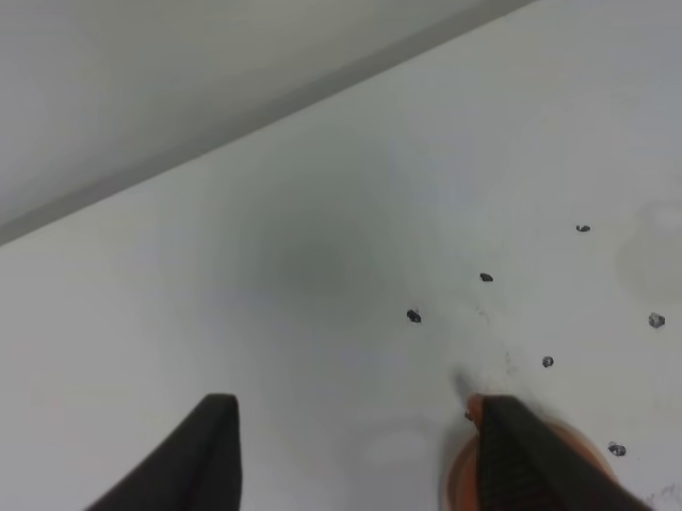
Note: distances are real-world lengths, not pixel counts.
Question: need distance the spot at (318, 252) to the spot at (574, 368)
Answer: 0.195m

Question: i need the depth for the spot at (574, 368)
Answer: 0.427m

Question: How far are the spot at (38, 142) and the spot at (290, 127) from each other?
Answer: 0.190m

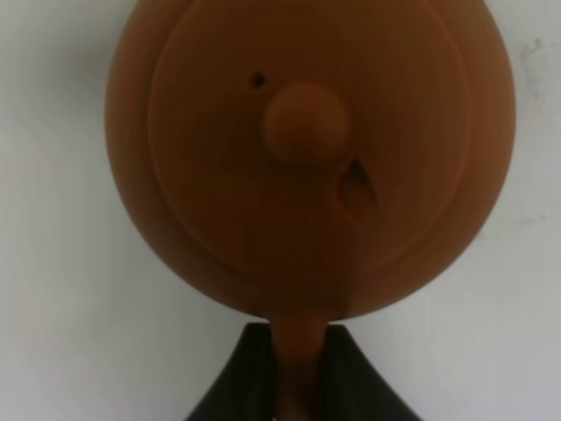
Question: need distance the spot at (544, 211) to the spot at (215, 328)
Answer: 0.124m

Question: i need the depth for the spot at (529, 103)
Answer: 0.178m

Question: How far are the spot at (80, 16) and the spot at (434, 401) from each other?
Answer: 0.185m

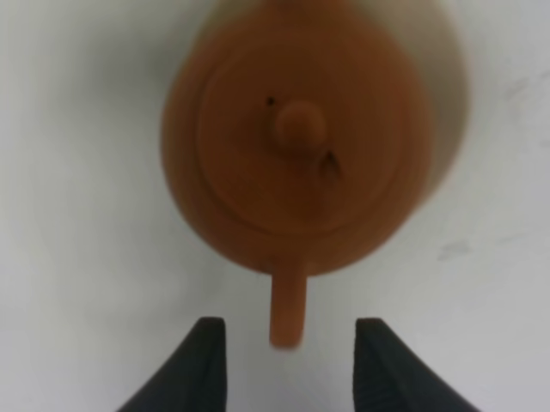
Question: need distance the spot at (44, 117) to the spot at (423, 16)
Answer: 0.159m

Question: i need the depth for the spot at (423, 16)
Answer: 0.204m

Question: How far are the spot at (498, 179) and the spot at (83, 21) from each other?
Answer: 0.179m

